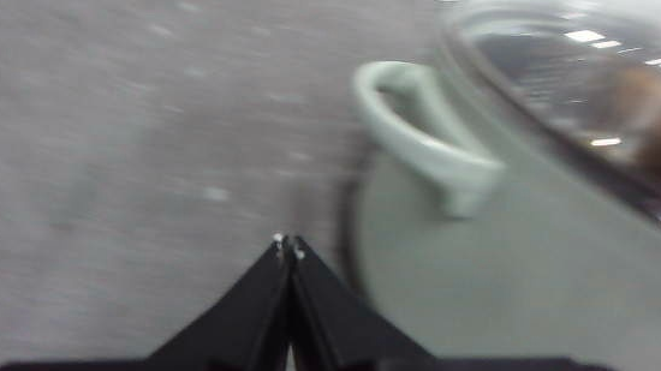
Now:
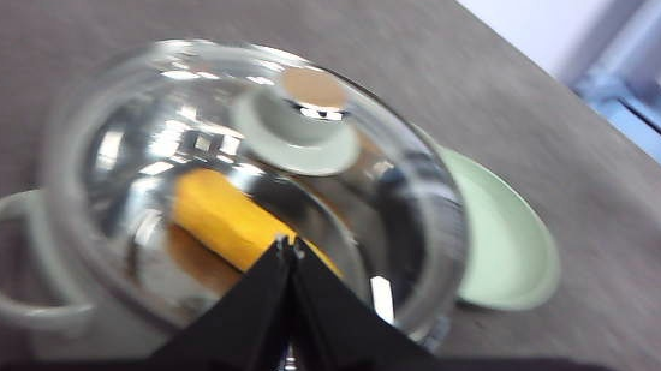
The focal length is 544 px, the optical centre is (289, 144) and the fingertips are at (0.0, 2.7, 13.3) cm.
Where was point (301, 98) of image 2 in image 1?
out of view
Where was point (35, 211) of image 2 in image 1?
[423, 82]
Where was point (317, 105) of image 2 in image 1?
out of view
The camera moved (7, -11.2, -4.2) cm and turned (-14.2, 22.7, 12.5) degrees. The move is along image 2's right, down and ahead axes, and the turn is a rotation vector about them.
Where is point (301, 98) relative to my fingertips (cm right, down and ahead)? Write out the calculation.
In image 1: out of view, so can't triangulate
Estimated depth ≈ 26.7 cm
Right of the camera = (x - centre x) * depth / focal length = (301 - 289) * 26.7 / 544 = 0.6 cm
Down from the camera = (y - centre y) * depth / focal length = (98 - 144) * 26.7 / 544 = -2.3 cm
Offset = (right, down, depth) - fingertips = (0.6, -2.3, 26.7) - (0.0, 2.7, 13.3) = (0.6, -5.0, 13.4) cm
Between the fingers? no
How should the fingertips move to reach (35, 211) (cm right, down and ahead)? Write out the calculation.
In image 1: (423, 82)
Lens distortion: small
Corrected for the turn = (423, 82) rotated by (14.2, -22.7, -12.5) degrees = (173, -66)
Parallax in y = -66 - 211 = -277 px
Pixels from centre = -66 - 144 = -210 px
Depth = (focal length * move down - pixels from centre * move ahead) / parallax = (544 * (-11.2) - (-210) * (-4.2)) / (-277) = (-6092.8 - 882) / (-277) = -6974.8 / (-277) = 25.2 cm
Right of the camera = (x - centre x) * depth / focal length = (35 - 289) * 25.2 / 544 = -11.8 cm
Down from the camera = (y - centre y) * depth / focal length = (211 - 144) * 25.2 / 544 = 3.1 cm
Offset = (right, down, depth) - fingertips = (-11.8, 3.1, 25.2) - (0.0, 2.7, 13.3) = (-11.8, 0.4, 11.9) cm
Between the fingers? no
